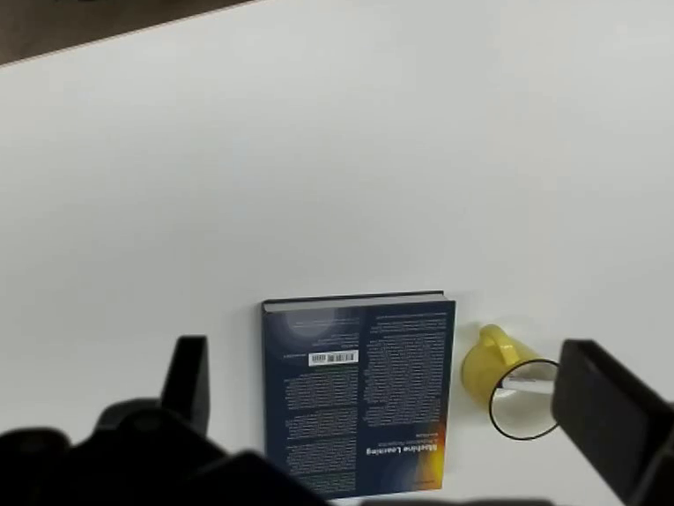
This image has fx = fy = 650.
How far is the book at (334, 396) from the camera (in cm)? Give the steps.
Physical span ~ 21.1 cm
Endpoints: (262, 399), (449, 393)
Span in pixels = sqrt((449 - 262)**2 + (399 - 393)**2) = 187 px
Depth = focal length * physical span / span in pixels = 650 * 21.1 / 187 = 73.3 cm
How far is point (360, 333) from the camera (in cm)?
69.2
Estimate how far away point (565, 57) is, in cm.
67.2
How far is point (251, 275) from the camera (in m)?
0.70
